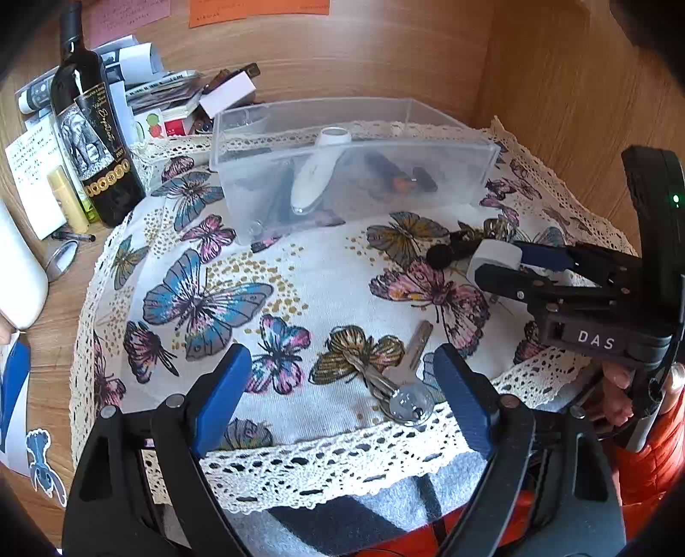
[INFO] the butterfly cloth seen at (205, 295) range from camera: 16 centimetres.
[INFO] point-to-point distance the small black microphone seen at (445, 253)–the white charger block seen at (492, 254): 4 centimetres.
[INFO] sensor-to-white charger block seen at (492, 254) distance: 17 centimetres.
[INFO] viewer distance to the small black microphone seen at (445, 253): 19 centimetres.
